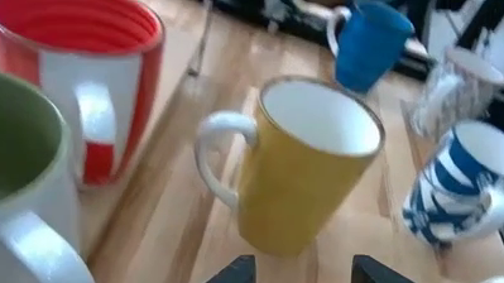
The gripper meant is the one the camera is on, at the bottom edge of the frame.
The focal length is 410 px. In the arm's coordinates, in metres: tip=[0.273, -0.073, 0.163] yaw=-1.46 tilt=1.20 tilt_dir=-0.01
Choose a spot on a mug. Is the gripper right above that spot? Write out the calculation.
Mug: at (300, 162)
Going straight down, the gripper lands: below the image
Error right in the image ~ 0.028 m
Error up in the image ~ 0.144 m
Image right, in the arm's axes = (cos(yaw), sin(yaw)) = (cos(-1.46), sin(-1.46)) = (0.111, -0.994)
Image up, in the arm's axes = (-sin(yaw), cos(yaw)) = (0.994, 0.111)
Move = error right * image right + error up * image up = 0.028 * (0.111, -0.994) + 0.144 * (0.994, 0.111) = (0.146, -0.012) m
Target = tip + move = (0.273, -0.073) + (0.146, -0.012) = (0.419, -0.085) m
Length of the move = sqrt(0.146**2 + (-0.012)**2) = 0.146 m
Lined up (within 0.02 m)? 0.146 >= 0.02, so no
